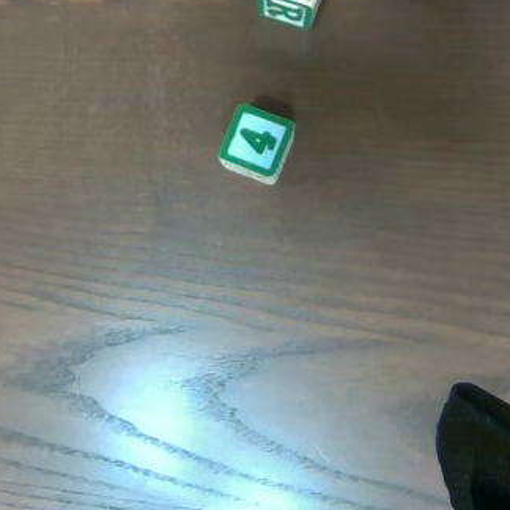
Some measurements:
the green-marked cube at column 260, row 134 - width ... 31 mm
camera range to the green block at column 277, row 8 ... 263 mm
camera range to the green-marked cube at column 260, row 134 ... 248 mm
